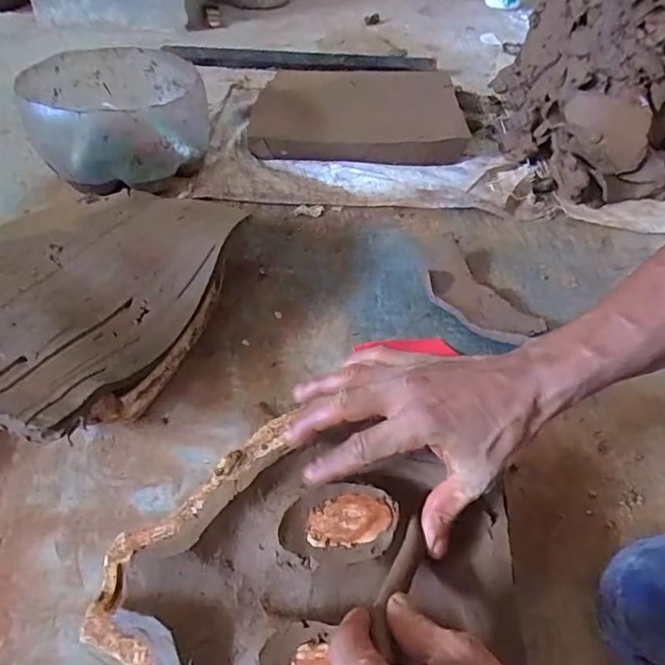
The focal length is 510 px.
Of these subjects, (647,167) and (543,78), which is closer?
(647,167)

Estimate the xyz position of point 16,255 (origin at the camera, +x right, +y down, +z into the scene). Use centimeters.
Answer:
(-32.1, -7.8, 51.2)

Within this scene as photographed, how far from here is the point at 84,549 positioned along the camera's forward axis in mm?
383

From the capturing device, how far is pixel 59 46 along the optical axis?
1212 millimetres

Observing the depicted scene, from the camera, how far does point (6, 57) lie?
1166mm

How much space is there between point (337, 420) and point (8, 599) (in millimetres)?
269

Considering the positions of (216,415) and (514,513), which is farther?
(216,415)

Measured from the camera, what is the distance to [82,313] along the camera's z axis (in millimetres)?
456

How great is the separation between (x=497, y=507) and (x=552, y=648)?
0.105 metres

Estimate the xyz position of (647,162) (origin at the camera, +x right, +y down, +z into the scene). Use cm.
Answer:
(44.9, -24.3, 73.2)

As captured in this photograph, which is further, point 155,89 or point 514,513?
point 155,89

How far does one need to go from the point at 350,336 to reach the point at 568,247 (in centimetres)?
33.8

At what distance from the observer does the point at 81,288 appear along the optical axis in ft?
1.557

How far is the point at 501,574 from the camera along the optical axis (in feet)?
1.140

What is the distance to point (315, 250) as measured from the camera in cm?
64.7

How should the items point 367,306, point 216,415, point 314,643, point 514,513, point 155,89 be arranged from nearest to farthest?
point 314,643, point 514,513, point 216,415, point 367,306, point 155,89

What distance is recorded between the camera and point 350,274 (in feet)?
2.040

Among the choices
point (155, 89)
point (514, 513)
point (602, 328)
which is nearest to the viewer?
point (602, 328)

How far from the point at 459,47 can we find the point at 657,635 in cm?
121.4

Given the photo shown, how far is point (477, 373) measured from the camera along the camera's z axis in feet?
1.145

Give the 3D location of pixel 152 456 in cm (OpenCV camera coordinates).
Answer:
(-15.7, 10.8, 43.8)

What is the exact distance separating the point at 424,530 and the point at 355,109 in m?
0.735

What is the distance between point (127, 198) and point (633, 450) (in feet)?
1.938
